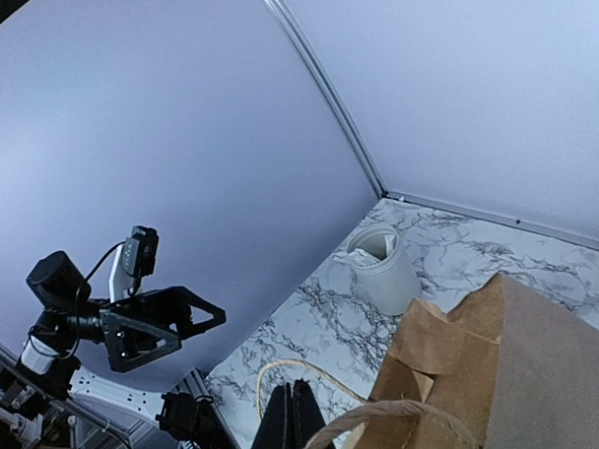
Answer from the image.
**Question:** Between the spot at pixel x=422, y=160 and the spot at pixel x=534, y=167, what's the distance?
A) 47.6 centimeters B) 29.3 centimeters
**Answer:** B)

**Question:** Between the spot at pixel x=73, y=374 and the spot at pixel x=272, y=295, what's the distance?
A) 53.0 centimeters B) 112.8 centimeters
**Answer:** A)

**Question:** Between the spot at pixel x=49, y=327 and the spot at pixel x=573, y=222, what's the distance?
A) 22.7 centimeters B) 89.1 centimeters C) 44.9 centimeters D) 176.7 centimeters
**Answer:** B)

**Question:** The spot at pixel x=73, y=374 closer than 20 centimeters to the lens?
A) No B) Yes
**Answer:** A)

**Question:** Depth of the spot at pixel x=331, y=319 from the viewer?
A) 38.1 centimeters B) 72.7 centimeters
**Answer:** B)

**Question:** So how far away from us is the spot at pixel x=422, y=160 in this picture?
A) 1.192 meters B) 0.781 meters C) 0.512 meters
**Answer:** B)

